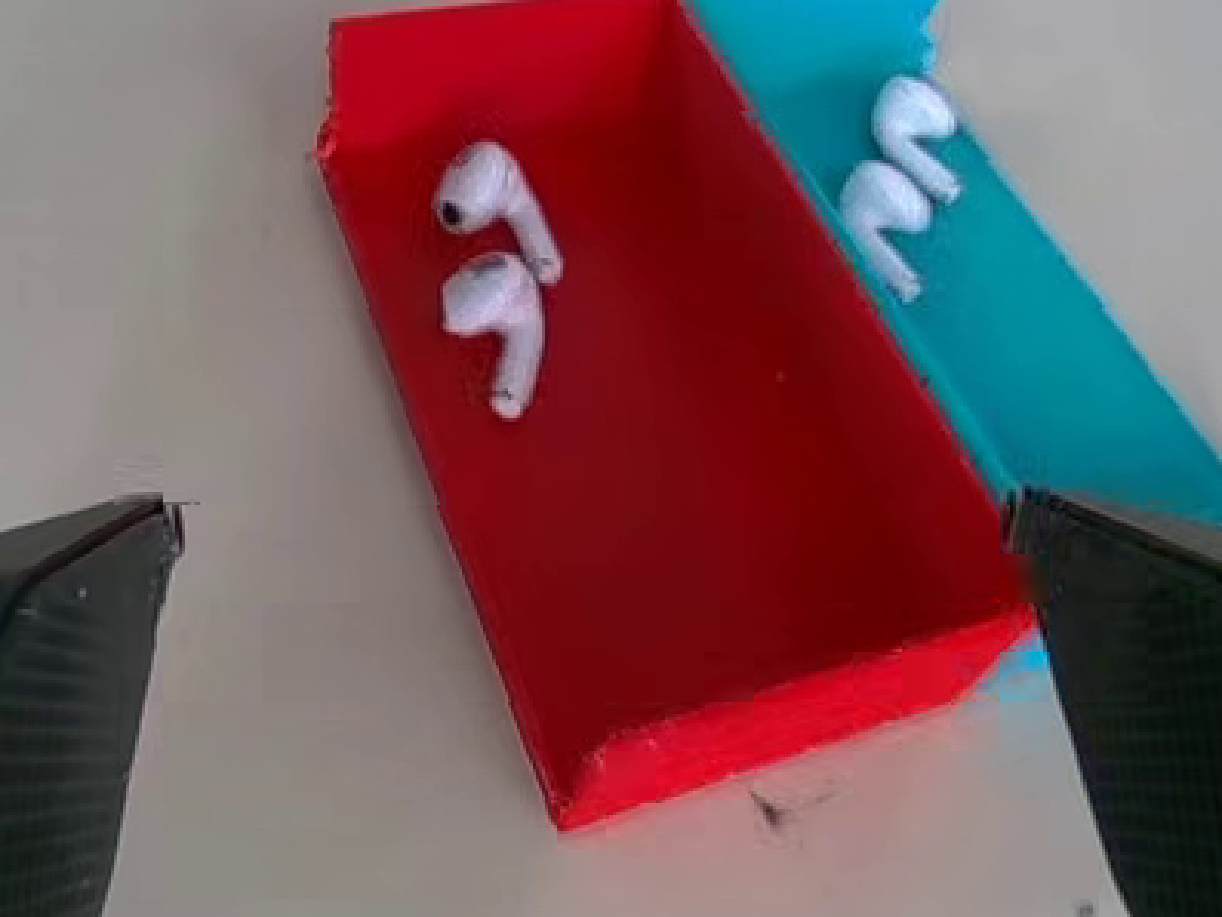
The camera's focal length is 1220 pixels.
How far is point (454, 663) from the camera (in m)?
0.225
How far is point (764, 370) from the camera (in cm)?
27.6
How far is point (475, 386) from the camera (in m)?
0.266
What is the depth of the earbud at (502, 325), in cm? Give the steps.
True span ≈ 2.9 cm
Edge pixels: (467, 266), (534, 380)
Span in the image = √((534 - 467)² + (380 - 266)²) = 132 px
Depth = focal length × true span / span in the image = 1220 × 2.9 / 132 = 26.8 cm
